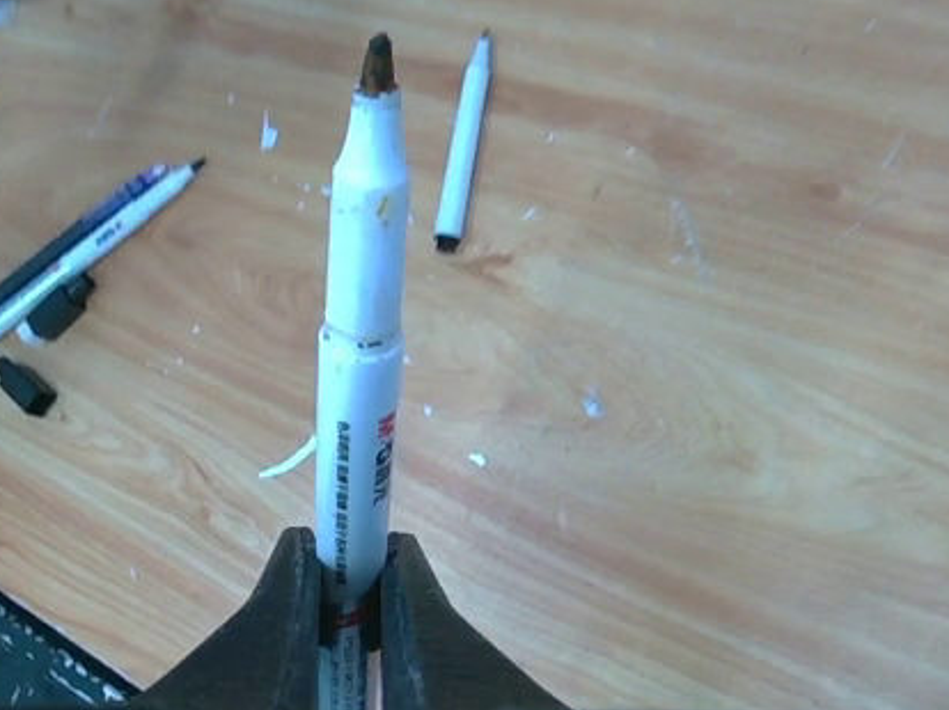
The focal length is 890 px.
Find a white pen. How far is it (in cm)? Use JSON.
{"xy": [136, 211], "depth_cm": 38.3}
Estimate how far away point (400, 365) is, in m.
0.105
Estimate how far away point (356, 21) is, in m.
0.363
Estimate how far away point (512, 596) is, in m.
0.300
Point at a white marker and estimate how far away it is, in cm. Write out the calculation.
Position in the image: (477, 72)
Edge pixels: (446, 249), (484, 33)
Apparent span = √((484 - 446)² + (249 - 33)²) = 219 px
True span ≈ 8.5 cm
Distance = focal length · true span / apparent span = 890 · 8.5 / 219 = 34.5 cm
